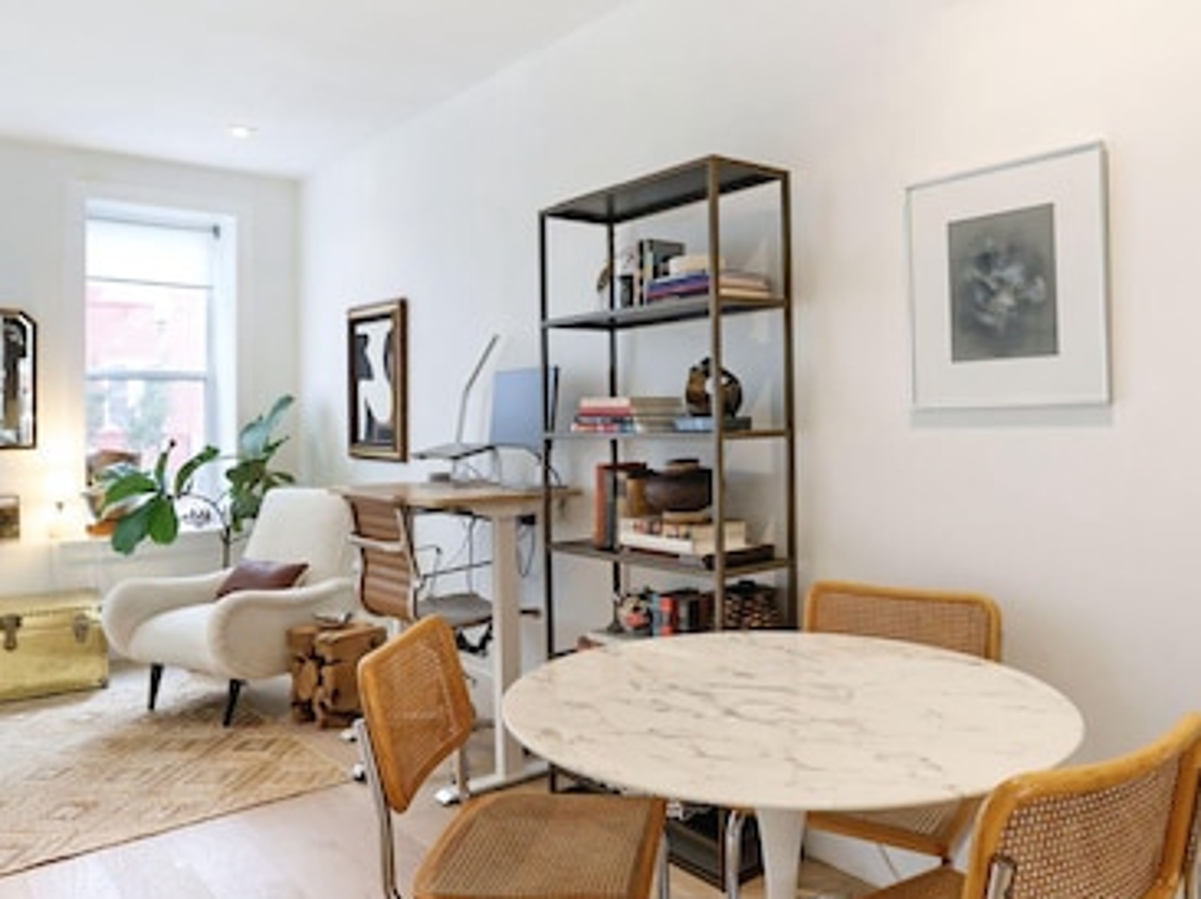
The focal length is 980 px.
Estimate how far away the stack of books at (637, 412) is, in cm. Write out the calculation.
Edges: (574, 415), (689, 415)
True size ≈ 34.1 cm
Size in the image = 689 − 574 = 115 px
Distance from the camera = focal length × true size / size in the image = 980 × 34.1 / 115 = 290.6 cm
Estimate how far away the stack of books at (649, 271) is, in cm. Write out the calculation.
Edges: (672, 240), (619, 306)
True size ≈ 25.5 cm
Size in the image = √((672 − 619)² + (306 − 240)²) = 85 px
Distance from the camera = focal length × true size / size in the image = 980 × 25.5 / 85 = 294.0 cm
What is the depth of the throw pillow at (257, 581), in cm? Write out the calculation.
Edges: (222, 579), (306, 570)
True size ≈ 36.6 cm
Size in the image = √((306 − 222)² + (579 − 570)²) = 84 px
Distance from the camera = focal length × true size / size in the image = 980 × 36.6 / 84 = 427.0 cm
